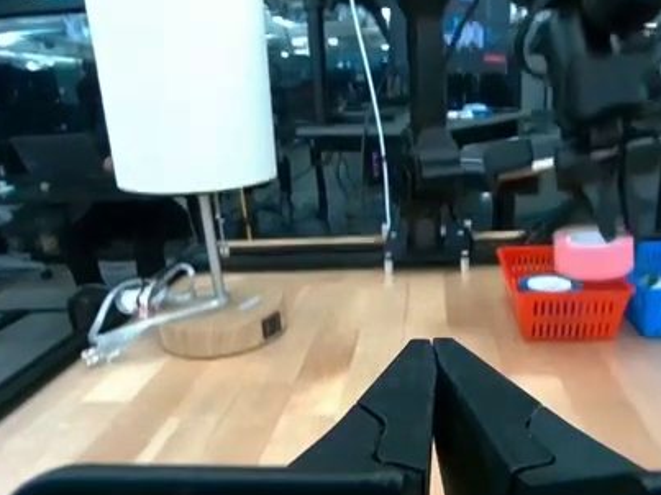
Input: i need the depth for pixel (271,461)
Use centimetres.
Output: About 37.8 centimetres.
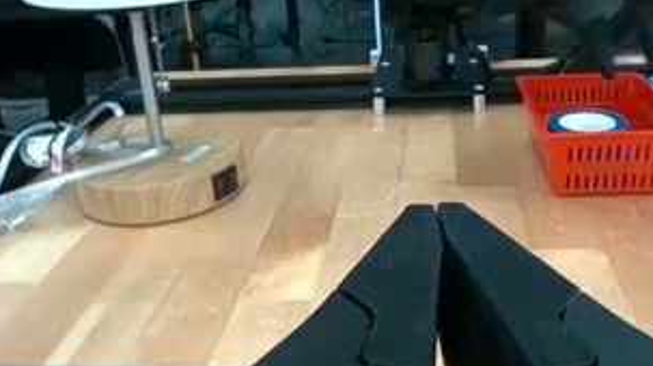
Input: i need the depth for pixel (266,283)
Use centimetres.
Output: About 46.2 centimetres.
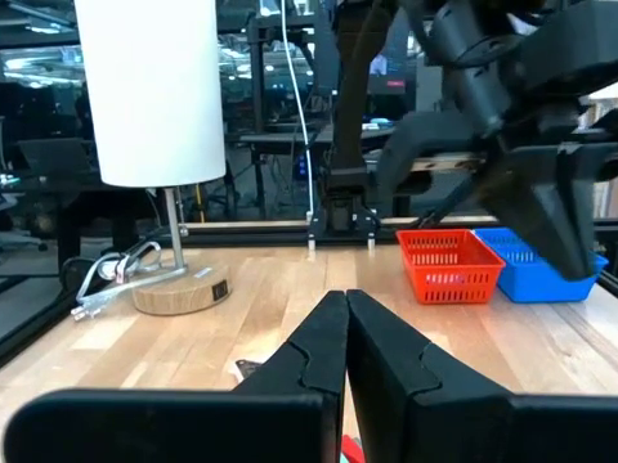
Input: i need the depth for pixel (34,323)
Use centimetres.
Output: About 49.9 centimetres.
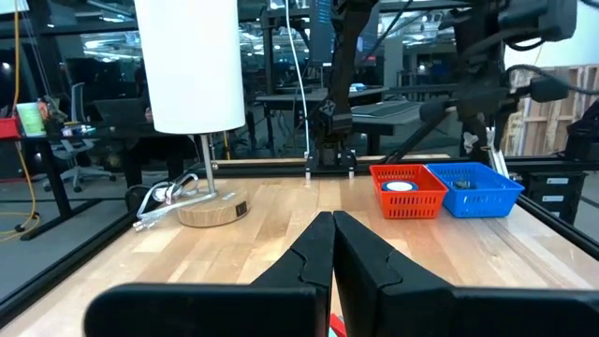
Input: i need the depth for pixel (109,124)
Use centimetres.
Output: About 205.7 centimetres.
